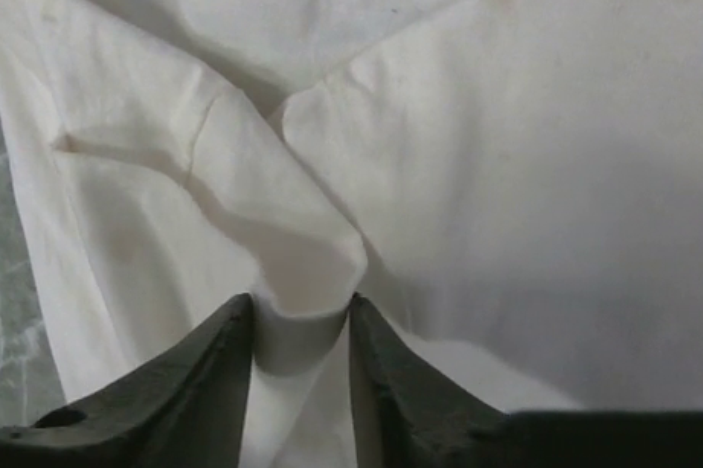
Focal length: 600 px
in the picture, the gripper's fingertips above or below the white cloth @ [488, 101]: below
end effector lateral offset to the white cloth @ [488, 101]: 4.1 centimeters right
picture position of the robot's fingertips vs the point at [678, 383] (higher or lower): higher
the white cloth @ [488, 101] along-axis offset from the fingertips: 2.1 centimeters
